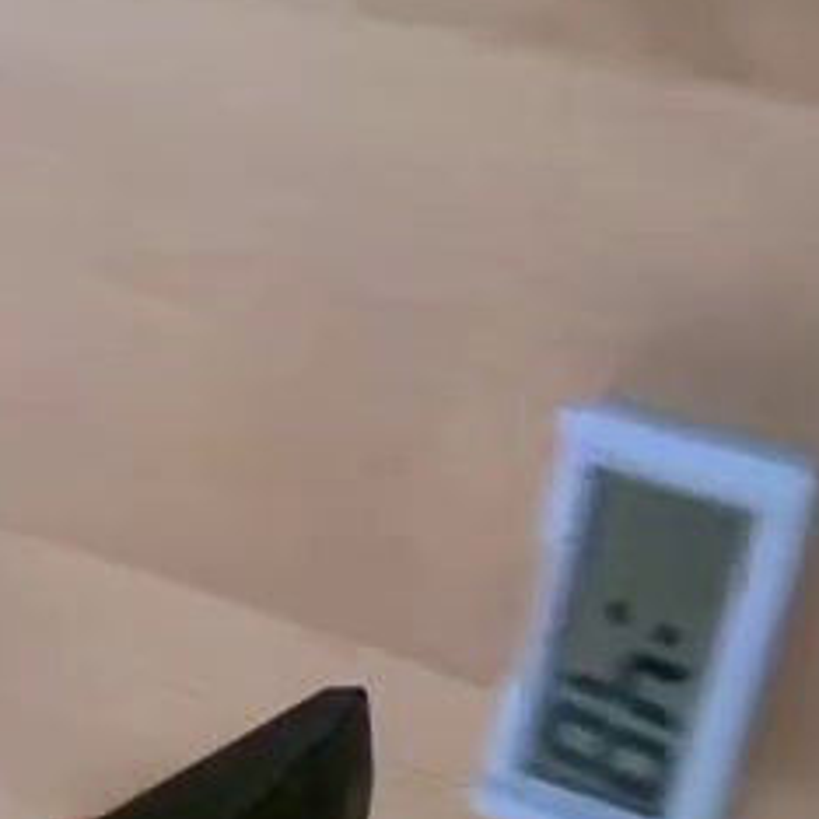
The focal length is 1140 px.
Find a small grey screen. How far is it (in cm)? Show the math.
Position in the image: (649, 642)
Edge pixels: (533, 617), (766, 679)
Size in the image = √((766 - 533)² + (679 - 617)²) = 241 px
Actual size ≈ 3.4 cm
Depth = focal length × actual size / size in the image = 1140 × 3.4 / 241 = 16.1 cm
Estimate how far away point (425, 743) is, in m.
0.185
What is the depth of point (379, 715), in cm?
18.6
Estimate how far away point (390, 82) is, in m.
0.165
